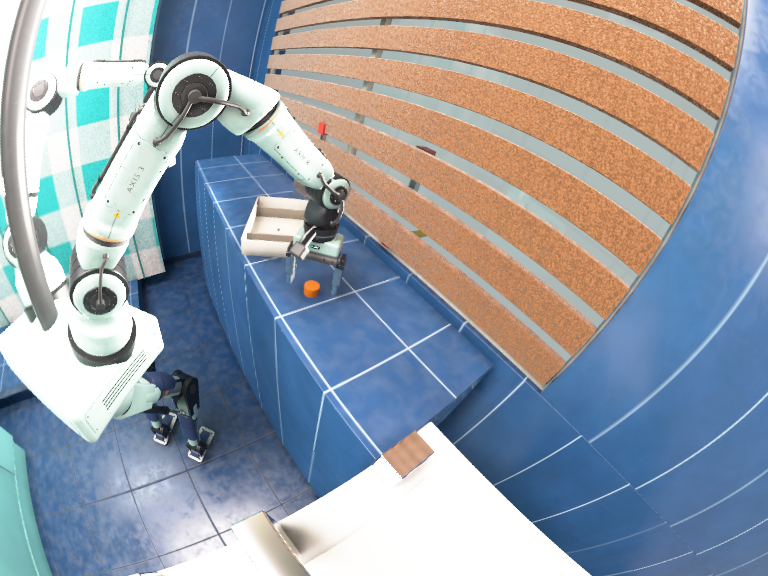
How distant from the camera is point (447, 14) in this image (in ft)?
1.439

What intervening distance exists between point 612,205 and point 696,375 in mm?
349

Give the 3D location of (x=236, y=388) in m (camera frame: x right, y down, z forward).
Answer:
(-0.707, 0.482, 1.221)

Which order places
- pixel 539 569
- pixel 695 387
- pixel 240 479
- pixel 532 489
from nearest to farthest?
1. pixel 539 569
2. pixel 695 387
3. pixel 532 489
4. pixel 240 479

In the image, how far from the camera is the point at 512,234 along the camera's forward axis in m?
0.523

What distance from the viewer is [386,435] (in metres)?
0.455

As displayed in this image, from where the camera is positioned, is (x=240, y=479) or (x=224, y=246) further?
(x=240, y=479)

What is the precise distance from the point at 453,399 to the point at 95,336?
2.198 feet

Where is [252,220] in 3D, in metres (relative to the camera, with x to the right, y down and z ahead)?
(-0.402, -0.206, 0.815)

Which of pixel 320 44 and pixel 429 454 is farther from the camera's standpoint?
pixel 320 44

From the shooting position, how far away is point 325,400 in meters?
0.496

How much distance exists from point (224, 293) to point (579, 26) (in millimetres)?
1359

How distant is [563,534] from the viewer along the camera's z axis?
1.773 ft

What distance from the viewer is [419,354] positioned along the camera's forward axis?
2.024ft

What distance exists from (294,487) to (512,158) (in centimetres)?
130.9

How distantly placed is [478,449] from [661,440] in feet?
1.716

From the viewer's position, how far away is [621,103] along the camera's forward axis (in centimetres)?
28.8

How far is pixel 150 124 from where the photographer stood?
218 millimetres

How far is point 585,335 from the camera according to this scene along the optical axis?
451 mm

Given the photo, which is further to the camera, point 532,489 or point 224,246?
point 224,246

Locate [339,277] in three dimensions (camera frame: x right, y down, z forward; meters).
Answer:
(-0.094, -0.022, 0.610)

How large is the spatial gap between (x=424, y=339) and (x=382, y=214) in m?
0.359

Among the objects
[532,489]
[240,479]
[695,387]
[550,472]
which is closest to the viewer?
[695,387]
